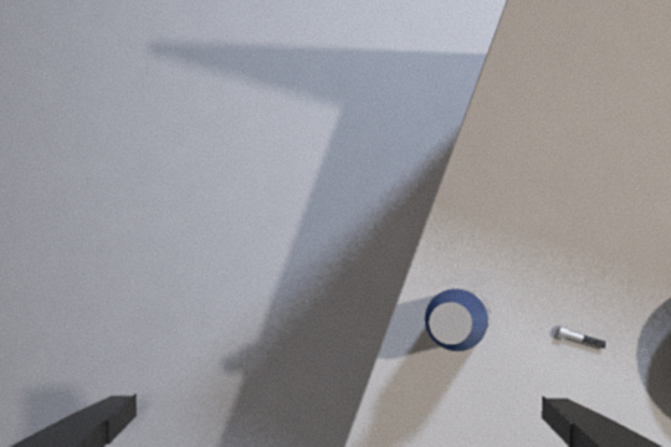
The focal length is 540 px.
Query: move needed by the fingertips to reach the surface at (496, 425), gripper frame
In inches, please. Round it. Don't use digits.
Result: six inches to the right, then six inches down, then fifteen inches forward
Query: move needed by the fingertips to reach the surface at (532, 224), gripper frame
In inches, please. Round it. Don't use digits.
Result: eight inches to the right, then one inch up, then sixteen inches forward
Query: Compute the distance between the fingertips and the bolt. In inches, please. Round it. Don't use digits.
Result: seventeen inches
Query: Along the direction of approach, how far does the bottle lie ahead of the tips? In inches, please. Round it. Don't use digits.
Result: ten inches
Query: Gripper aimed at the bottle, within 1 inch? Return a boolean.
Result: false
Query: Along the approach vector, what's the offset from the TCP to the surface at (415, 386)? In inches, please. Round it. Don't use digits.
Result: sixteen inches
